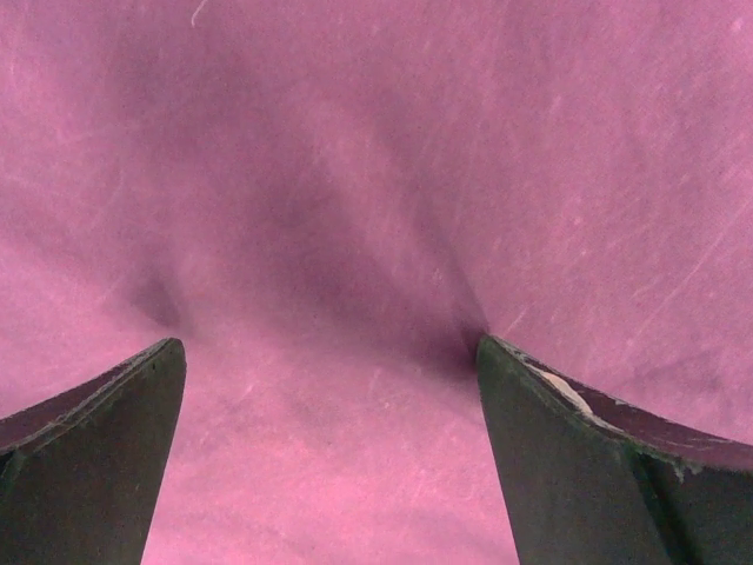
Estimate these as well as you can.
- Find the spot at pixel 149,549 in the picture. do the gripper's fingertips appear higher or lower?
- higher
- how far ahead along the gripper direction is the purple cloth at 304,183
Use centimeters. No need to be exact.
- 2 cm
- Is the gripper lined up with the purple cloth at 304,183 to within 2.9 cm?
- no
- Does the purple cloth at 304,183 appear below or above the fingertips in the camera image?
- above
